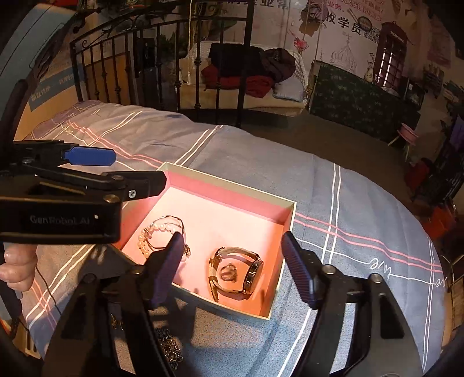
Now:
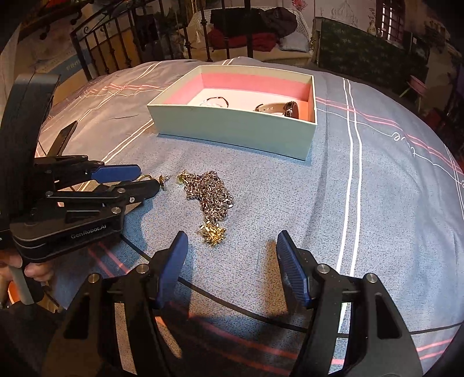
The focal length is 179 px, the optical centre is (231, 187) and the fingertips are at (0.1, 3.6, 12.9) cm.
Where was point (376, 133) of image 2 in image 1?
[352, 263]
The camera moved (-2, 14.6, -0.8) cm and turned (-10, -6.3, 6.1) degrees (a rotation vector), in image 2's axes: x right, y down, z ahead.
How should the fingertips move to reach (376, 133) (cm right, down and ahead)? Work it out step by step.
In image 1: (352, 263)
Lens distortion: too large to triangulate
Depth ≈ 20.2 cm
Right of the camera ≈ 22.8 cm
Down from the camera ≈ -8.5 cm
From the fingertips = (right, down, depth) − fingertips = (22.8, -8.5, 20.2) − (0.1, 3.6, 12.9) = (22.7, -12.1, 7.3) cm
Would closing now pinch that exact spot? no
